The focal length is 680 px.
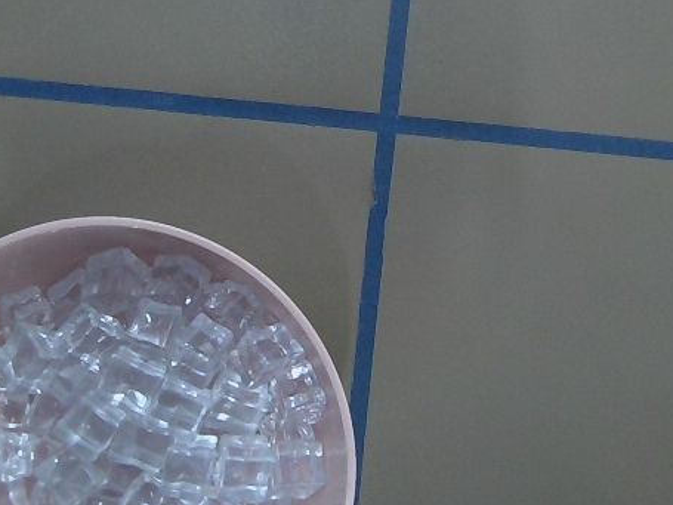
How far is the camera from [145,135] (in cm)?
36.5

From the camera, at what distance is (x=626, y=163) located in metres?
0.38

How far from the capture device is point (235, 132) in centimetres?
36.6

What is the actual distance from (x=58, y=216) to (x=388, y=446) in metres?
0.22

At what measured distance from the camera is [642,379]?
379 mm

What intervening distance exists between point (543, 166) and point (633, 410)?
0.465ft

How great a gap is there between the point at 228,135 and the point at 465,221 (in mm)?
136

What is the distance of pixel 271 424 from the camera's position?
0.32m

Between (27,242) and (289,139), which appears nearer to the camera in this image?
(27,242)

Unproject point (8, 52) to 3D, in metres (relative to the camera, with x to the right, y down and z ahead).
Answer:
(-0.177, -0.108, 0.361)

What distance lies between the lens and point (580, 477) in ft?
1.25

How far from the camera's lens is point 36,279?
31.5 centimetres

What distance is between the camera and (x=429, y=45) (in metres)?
0.37

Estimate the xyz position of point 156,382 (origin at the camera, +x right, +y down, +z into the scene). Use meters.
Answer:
(-0.083, 0.060, 0.314)

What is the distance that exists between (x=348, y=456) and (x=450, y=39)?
225 mm

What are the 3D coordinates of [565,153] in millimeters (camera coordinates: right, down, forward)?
(124, -54, 373)

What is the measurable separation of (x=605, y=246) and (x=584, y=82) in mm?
90

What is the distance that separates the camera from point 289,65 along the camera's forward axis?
36.6cm

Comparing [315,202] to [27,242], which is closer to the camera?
[27,242]

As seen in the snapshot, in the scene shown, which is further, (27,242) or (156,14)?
(156,14)

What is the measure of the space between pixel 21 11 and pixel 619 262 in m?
0.35
